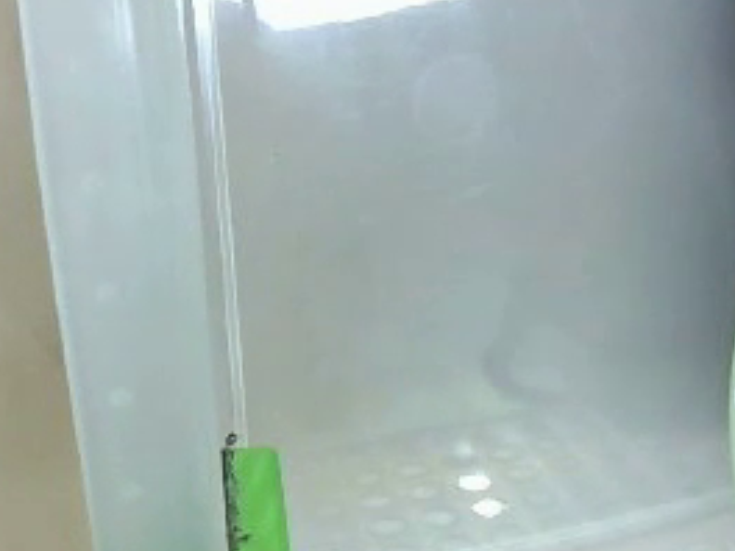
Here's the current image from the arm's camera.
Between the spot at (199, 15) and the spot at (633, 410), the lens is nearest to the spot at (199, 15).
In this image, the depth of the spot at (98, 301) is roughly 3.6 in.
Looking through the camera, the spot at (79, 34) is about 3.3 in away.
